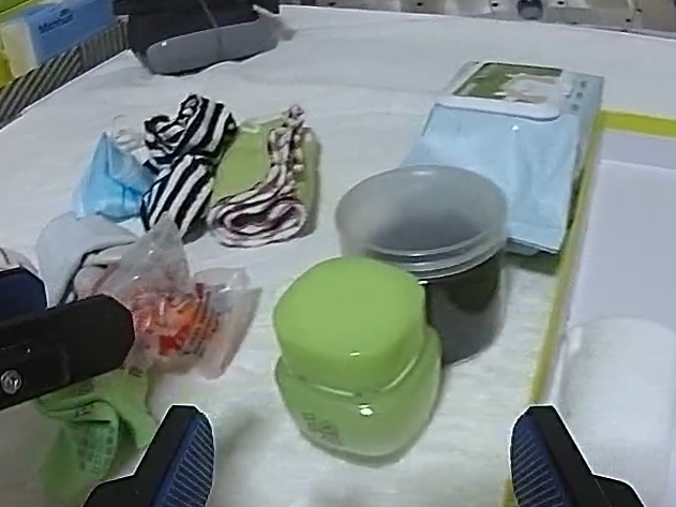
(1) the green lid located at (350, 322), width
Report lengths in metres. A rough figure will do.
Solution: Close to 0.05 m.
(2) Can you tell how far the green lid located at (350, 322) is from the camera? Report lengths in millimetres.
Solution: 213 mm from the camera.
